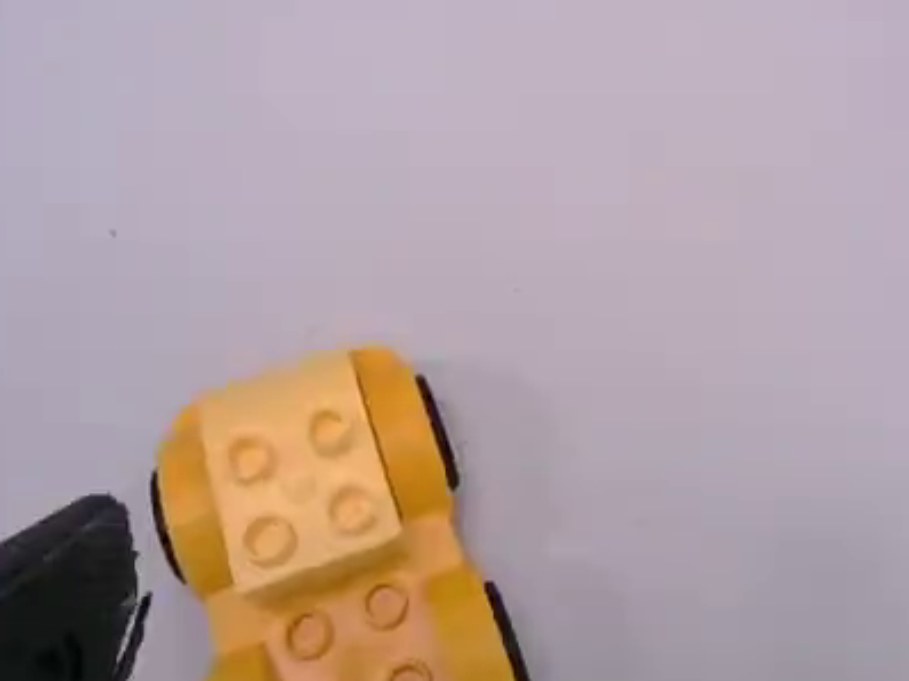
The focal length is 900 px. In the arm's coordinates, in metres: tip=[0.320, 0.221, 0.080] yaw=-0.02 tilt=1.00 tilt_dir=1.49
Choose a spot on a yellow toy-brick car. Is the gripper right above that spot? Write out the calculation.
Yellow toy-brick car: pixel (304, 483)
Spot straight below the gripper: (526, 646)
Offset right in the picture ≈ -0.045 m
Offset up in the picture ≈ 0.026 m
Picture right, in the arm's axes = (cos(yaw), sin(yaw)) = (cos(-0.02), sin(-0.02)) = (1.000, -0.020)
Picture up, in the arm's axes = (-sin(yaw), cos(yaw)) = (0.020, 1.000)
Move = offset right · picture right + offset up · picture up = -0.045 · (1.000, -0.020) + 0.026 · (0.020, 1.000) = (-0.044, 0.027) m
Goal = tip + move = (0.320, 0.221) + (-0.044, 0.027) = (0.276, 0.248) m
Length of the move = √((-0.044)² + 0.027²) = 0.052 m
Lined up (within 0.02 m)? 0.052 ≥ 0.02, so no
